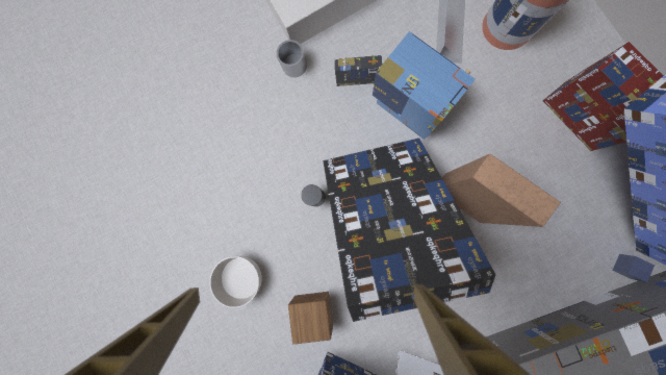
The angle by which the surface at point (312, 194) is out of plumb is 90 degrees.
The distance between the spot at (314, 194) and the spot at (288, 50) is 21cm.
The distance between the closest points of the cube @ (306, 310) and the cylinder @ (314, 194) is 11cm.
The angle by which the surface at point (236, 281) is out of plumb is 90 degrees.
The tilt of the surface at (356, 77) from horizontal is 90 degrees.
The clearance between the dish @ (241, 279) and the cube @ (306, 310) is 4cm.
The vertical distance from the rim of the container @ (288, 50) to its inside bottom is 3cm.
